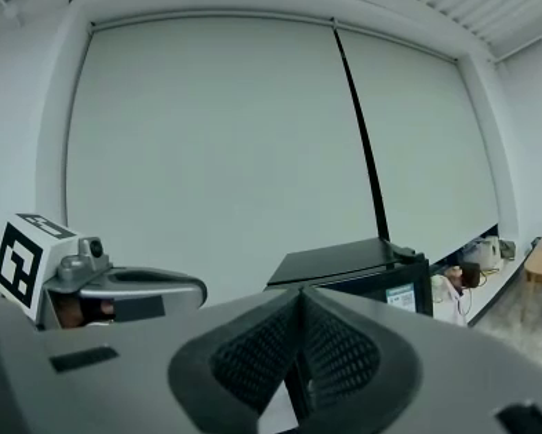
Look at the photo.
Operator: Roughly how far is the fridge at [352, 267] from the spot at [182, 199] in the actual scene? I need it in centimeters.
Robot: 86.0 cm
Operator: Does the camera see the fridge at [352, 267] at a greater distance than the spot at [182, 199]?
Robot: no
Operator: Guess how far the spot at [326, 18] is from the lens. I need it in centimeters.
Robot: 112.5 cm
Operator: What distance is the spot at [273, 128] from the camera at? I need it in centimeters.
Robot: 110.5 cm
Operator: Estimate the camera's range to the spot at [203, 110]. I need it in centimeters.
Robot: 103.6 cm
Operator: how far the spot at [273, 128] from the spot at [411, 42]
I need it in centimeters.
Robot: 178.1 cm
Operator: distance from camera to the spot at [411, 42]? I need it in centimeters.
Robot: 129.7 cm
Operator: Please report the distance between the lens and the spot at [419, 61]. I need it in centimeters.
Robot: 135.0 cm
